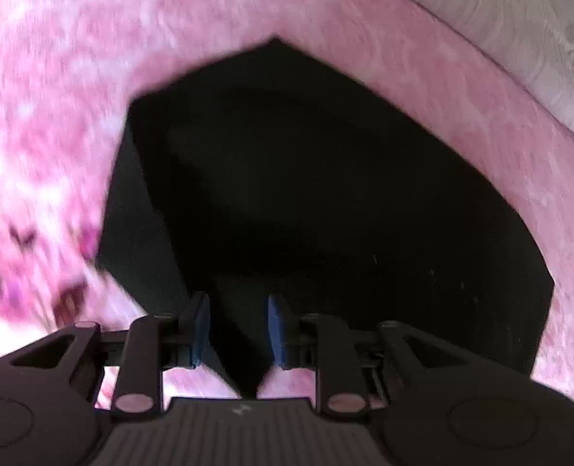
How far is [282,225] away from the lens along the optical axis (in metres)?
0.325

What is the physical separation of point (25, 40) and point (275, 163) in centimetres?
30.9

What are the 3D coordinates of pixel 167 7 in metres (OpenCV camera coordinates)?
(-0.136, -0.270, 0.352)

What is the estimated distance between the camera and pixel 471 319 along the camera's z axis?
38.3 centimetres

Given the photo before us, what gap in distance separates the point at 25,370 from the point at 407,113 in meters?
0.482

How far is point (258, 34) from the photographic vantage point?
0.389 m

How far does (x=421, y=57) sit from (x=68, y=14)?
496 mm

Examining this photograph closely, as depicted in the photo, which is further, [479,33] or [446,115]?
[479,33]

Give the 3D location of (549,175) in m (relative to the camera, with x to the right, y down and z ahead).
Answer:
(0.518, -0.100, 0.563)

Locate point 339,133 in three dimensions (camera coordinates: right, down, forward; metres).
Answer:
(0.057, -0.105, 0.373)

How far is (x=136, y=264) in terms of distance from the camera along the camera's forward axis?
0.897 ft

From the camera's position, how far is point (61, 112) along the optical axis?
276 mm

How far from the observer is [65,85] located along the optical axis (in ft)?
0.927

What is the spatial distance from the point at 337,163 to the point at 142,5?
0.294m

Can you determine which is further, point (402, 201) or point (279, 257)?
point (402, 201)

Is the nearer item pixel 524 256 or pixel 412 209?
pixel 412 209

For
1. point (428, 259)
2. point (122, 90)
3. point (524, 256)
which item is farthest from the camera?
point (524, 256)

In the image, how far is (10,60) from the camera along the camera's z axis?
261mm

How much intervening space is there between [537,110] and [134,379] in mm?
836

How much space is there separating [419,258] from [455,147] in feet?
0.663

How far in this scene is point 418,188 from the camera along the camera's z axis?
0.391m

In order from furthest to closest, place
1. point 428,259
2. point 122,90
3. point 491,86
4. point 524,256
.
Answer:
point 491,86, point 524,256, point 428,259, point 122,90

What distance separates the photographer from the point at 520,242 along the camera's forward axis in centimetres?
45.3
